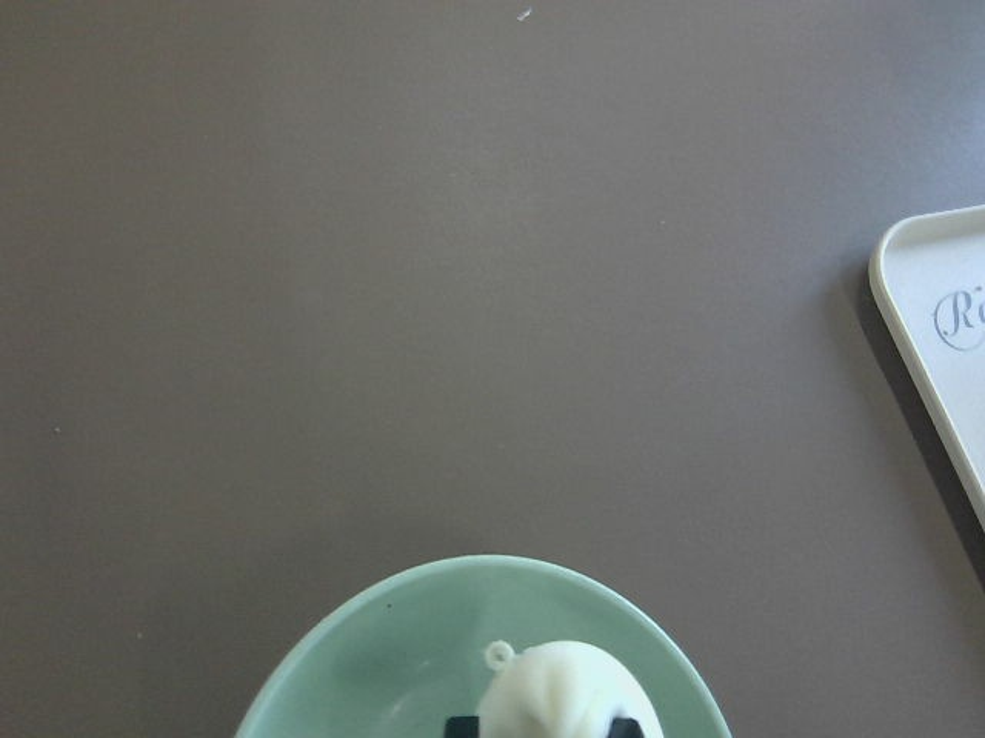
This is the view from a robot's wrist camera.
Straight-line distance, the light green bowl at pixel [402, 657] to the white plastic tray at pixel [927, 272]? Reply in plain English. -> Straight-line distance, the light green bowl at pixel [402, 657] to the white plastic tray at pixel [927, 272]: 28.3 cm.
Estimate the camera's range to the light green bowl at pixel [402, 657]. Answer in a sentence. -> The distance from the camera to the light green bowl at pixel [402, 657] is 22.2 cm.
